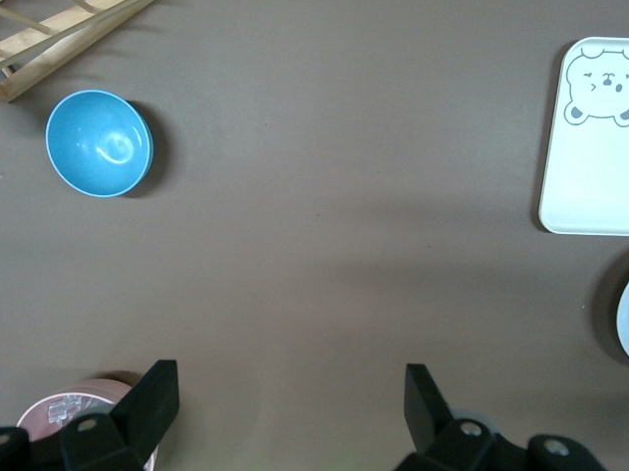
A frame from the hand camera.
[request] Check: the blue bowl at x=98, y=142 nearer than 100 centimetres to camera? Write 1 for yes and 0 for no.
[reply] 1
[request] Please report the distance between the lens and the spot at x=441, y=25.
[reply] about 51.6 centimetres
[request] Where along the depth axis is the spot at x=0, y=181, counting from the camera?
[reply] about 55.6 centimetres
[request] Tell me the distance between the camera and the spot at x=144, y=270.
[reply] about 58.0 centimetres
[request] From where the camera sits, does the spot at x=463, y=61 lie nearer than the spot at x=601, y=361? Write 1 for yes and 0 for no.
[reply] 1
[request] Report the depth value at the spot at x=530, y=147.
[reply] about 54.7 centimetres
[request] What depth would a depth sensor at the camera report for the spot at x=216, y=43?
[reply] about 52.1 centimetres
